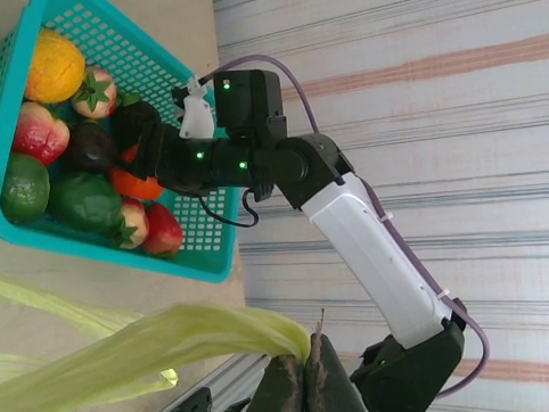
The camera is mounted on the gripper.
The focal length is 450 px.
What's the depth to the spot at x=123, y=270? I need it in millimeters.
603 millimeters.
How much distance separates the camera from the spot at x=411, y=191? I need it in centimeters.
78 centimeters.
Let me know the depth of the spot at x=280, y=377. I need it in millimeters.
79 millimeters.
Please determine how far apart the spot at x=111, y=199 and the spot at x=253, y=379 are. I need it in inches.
21 inches.
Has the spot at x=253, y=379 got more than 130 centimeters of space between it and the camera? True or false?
False.
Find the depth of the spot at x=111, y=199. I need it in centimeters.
50 centimeters.
